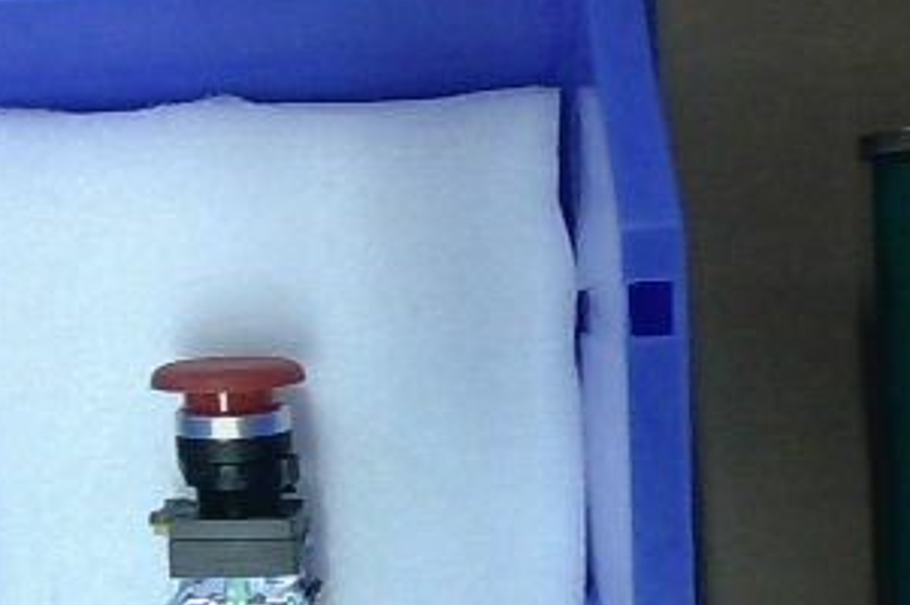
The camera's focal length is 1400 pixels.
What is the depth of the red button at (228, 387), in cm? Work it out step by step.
Real size ≈ 2.9 cm
Edge pixels: (155, 387), (276, 387)
Size in pixels = 276 - 155 = 121 px
Depth = focal length * real size / size in pixels = 1400 * 2.9 / 121 = 33.6 cm
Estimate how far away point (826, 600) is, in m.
0.408
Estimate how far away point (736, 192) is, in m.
0.392
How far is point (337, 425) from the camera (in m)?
0.373
